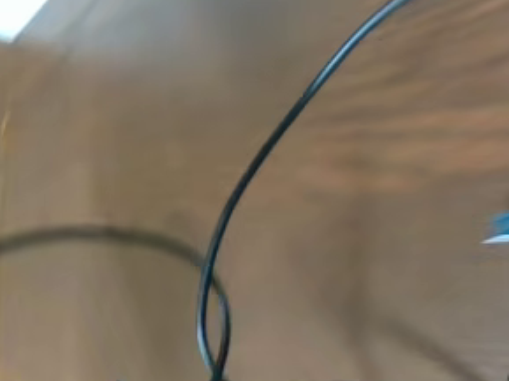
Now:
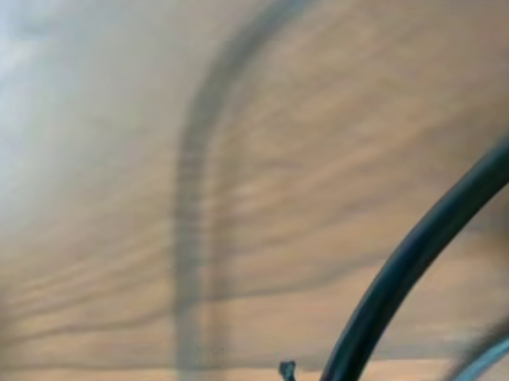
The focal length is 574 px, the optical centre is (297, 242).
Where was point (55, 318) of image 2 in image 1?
[352, 76]
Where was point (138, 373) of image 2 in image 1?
[454, 114]
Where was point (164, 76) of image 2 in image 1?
out of view
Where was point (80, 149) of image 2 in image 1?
out of view
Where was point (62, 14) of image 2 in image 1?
out of view
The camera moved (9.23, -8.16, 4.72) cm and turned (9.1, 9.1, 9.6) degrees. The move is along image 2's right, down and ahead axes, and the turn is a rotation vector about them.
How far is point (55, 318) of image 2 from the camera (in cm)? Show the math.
Match in image 1: (352, 76)
Lens distortion: small
With the camera's turn undone = (352, 76) rotated by (-9.1, -9.1, -9.6) degrees = (240, 172)
Disparity in x = 240 − 55 = 185 px
Pixels from centre = 240 − 297 = -57 px
Depth = (focal length × move right − pixels from centre × move ahead) / disparity = (574 × 9.23 − (-57) × 4.72) / 185 = (5298.02 − (-269.04)) / 185 = 5567.06 / 185 = 30.1 cm
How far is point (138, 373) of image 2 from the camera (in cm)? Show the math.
Match in image 1: (454, 114)
Lens distortion: small
With the camera's turn undone = (454, 114) rotated by (-9.1, -9.1, -9.6) degrees = (342, 194)
Disparity in x = 342 − 138 = 204 px
Pixels from centre = 342 − 297 = 45 px
Depth = (focal length × move right − pixels from centre × move ahead) / disparity = (574 × 9.23 − 45 × 4.72) / 204 = (5298.02 − 212.4) / 204 = 5085.62 / 204 = 24.9 cm
